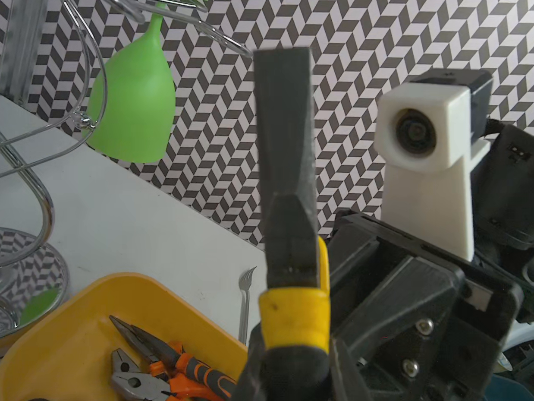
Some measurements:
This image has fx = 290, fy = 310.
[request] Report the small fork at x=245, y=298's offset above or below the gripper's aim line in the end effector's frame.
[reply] 0.31 m down
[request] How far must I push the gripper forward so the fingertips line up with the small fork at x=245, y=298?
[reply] ~0.30 m
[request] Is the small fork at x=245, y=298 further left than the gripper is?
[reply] Yes
